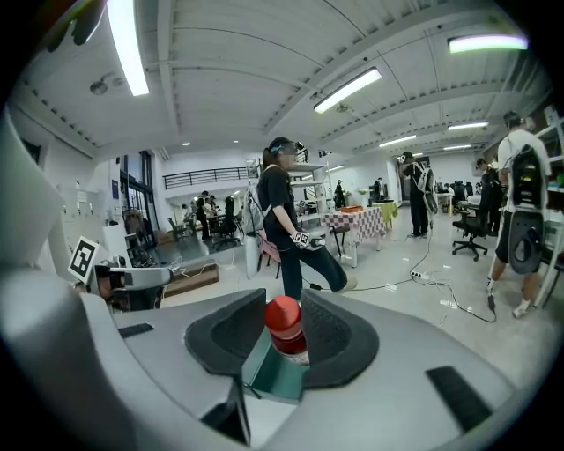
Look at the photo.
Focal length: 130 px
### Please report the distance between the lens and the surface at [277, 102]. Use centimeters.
198.9 cm or so.

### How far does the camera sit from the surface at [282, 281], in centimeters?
Estimated at 180.5 cm.

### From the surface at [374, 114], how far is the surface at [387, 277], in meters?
It's about 3.550 m.

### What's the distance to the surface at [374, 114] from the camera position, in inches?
Around 90.1 in.

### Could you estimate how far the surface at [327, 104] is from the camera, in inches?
Roughly 66.0 in from the viewpoint.

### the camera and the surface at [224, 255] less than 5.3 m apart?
yes

